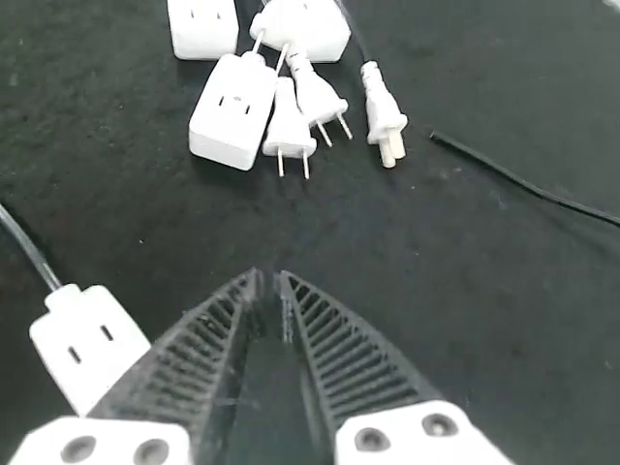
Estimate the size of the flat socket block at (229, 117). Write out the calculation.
Real span ≈ 5.6 cm
Opposite edges: (215, 161), (252, 51)
Span in pixels = √((252 − 215)² + (161 − 51)²) = 116 px
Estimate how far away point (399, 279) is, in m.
0.21
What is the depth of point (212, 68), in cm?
22.0
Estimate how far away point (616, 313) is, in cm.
23.0
